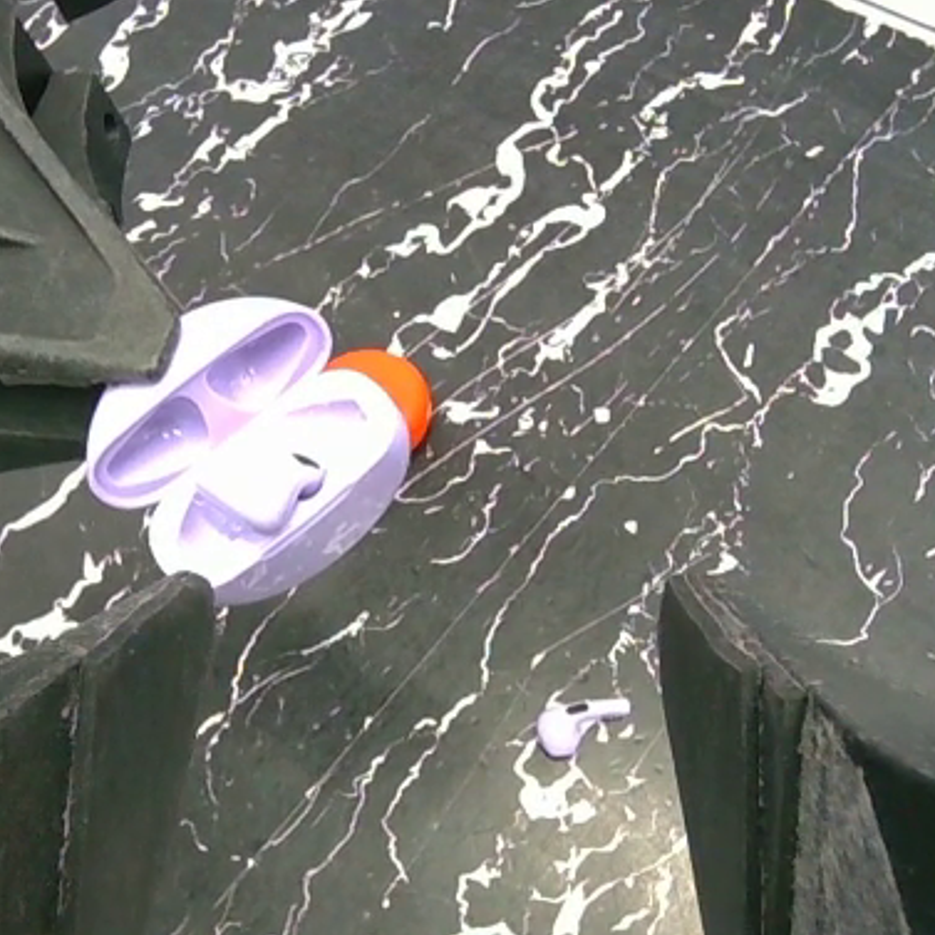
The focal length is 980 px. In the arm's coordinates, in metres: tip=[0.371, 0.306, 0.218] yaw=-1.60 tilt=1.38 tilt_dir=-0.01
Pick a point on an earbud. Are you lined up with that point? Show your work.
Earbud: pixel (566, 720)
Where the gripper would land if lowered vertically: (520, 814)
Offset right in the image ≈ 0.017 m
Offset up in the image ≈ 0.028 m
Image right, in the arm's axes = (cos(yaw), sin(yaw)) = (cos(-1.60), sin(-1.60)) = (-0.029, -1.000)
Image up, in the arm's axes = (-sin(yaw), cos(yaw)) = (1.000, -0.029)
Move = offset right · image right + offset up · image up = 0.017 · (-0.029, -1.000) + 0.028 · (1.000, -0.029) = (0.028, -0.018) m
Target = tip + move = (0.371, 0.306) + (0.028, -0.018) = (0.399, 0.288) m
Length of the move = √(0.028² + (-0.018)²) = 0.033 m
Lined up (within 0.02 m)? 0.033 ≥ 0.02, so no
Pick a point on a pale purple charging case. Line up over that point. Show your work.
Pale purple charging case: pixel (269, 460)
Where the gripper would land if lowered vertically: (520, 814)
Offset right in the image ≈ -0.029 m
Offset up in the image ≈ 0.025 m
Image right, in the arm's axes = (cos(yaw), sin(yaw)) = (cos(-1.60), sin(-1.60)) = (-0.029, -1.000)
Image up, in the arm's axes = (-sin(yaw), cos(yaw)) = (1.000, -0.029)
Move = offset right · image right + offset up · image up = -0.029 · (-0.029, -1.000) + 0.025 · (1.000, -0.029) = (0.026, 0.028) m
Target = tip + move = (0.371, 0.306) + (0.026, 0.028) = (0.397, 0.334) m
Length of the move = √(0.026² + 0.028²) = 0.038 m
Already lined up (within 0.02 m)? 0.038 ≥ 0.02, so no
